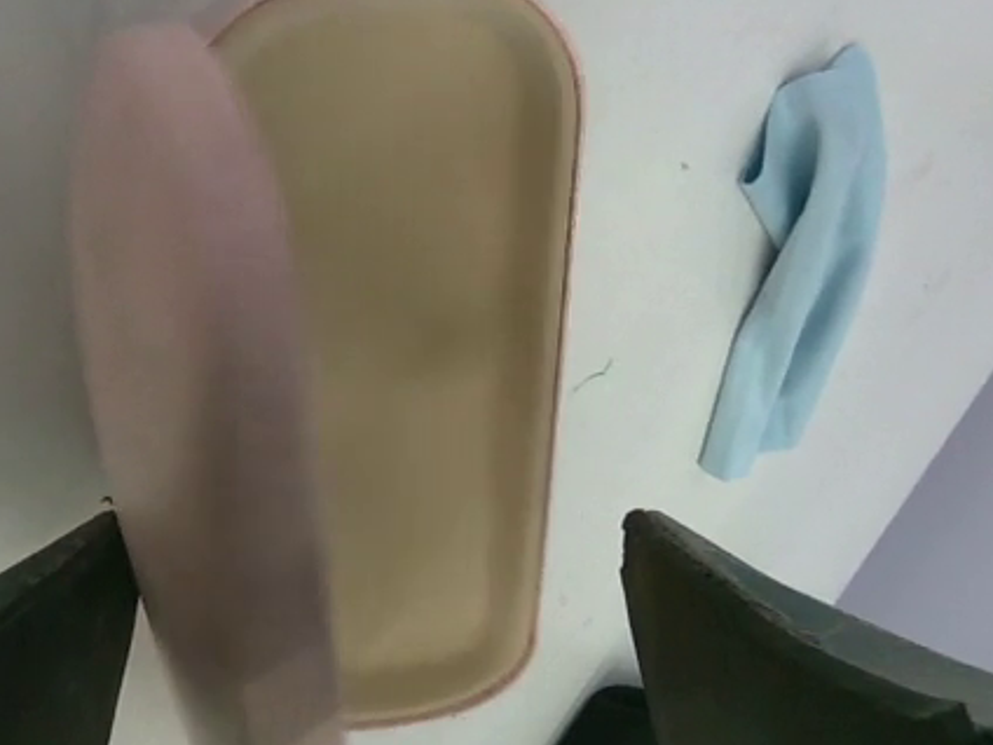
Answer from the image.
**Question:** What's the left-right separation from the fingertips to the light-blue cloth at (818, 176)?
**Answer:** right 0.123 m

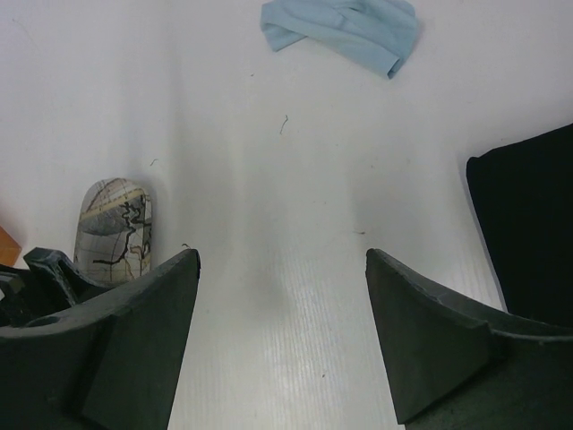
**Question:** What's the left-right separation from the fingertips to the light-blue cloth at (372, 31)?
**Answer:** right 0.069 m

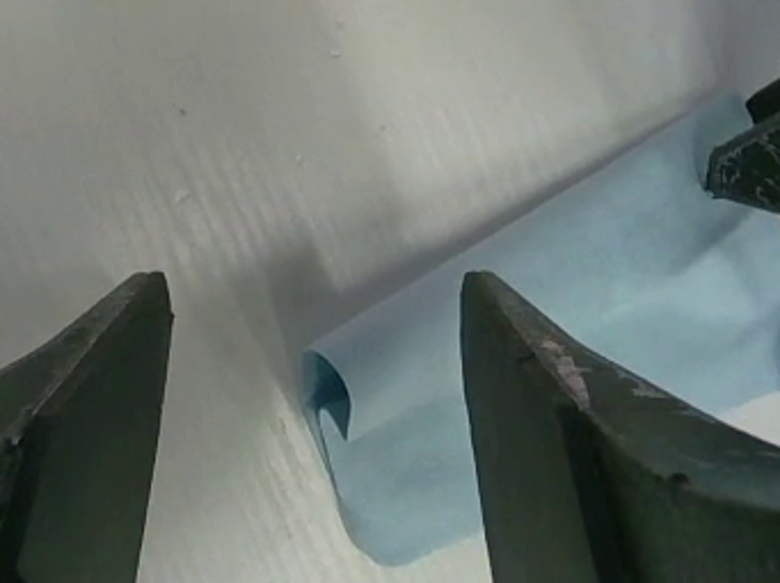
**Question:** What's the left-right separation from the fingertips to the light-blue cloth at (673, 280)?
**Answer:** right 0.087 m

